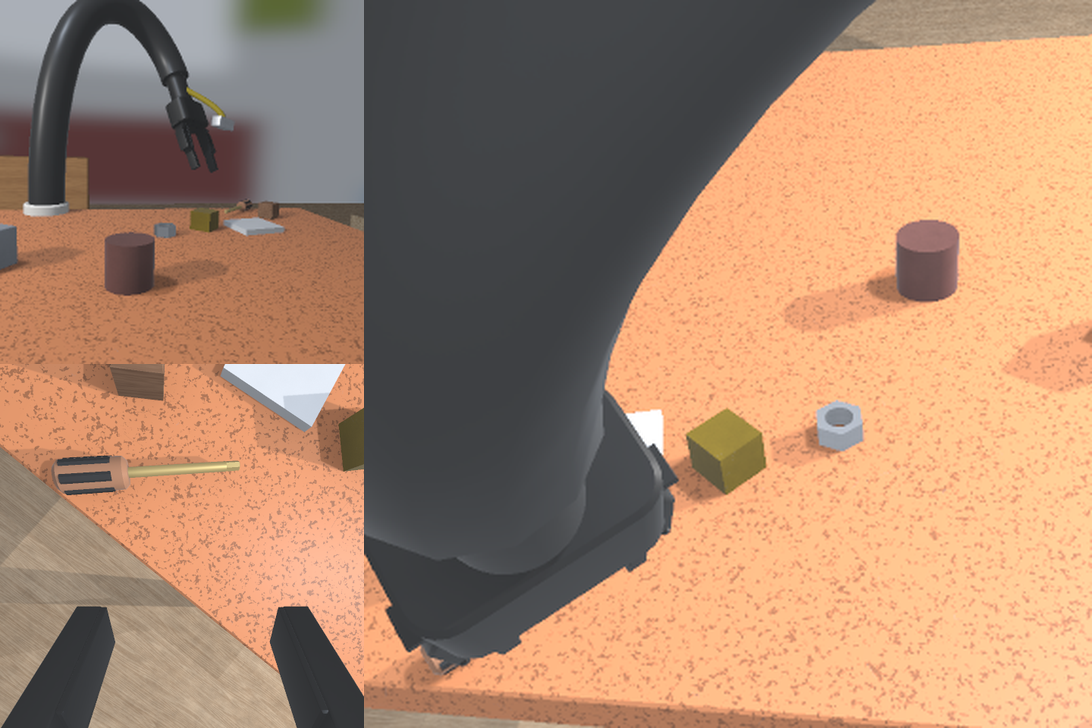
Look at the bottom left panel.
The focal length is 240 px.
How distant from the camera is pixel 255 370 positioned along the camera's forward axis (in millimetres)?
176

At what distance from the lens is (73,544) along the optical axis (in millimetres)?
929

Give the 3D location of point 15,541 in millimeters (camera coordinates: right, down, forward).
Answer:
(-600, -15, 913)

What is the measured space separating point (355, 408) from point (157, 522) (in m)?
0.19

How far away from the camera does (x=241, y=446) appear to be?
187 mm

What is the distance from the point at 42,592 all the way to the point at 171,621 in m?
0.49

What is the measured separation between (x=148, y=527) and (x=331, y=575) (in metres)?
0.15

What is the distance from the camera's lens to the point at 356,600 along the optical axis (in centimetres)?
20.0

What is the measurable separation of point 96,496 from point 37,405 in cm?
7.3

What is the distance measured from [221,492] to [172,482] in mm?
38

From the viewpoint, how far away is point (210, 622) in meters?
0.98

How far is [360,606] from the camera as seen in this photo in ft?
0.66

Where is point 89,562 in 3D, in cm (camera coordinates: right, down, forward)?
(-34.5, 6.4, 93.6)

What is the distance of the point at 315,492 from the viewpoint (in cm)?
19.4

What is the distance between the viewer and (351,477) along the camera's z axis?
7.70 inches

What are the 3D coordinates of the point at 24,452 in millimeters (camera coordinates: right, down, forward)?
(-109, -65, 176)

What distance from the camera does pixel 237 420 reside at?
0.19 m
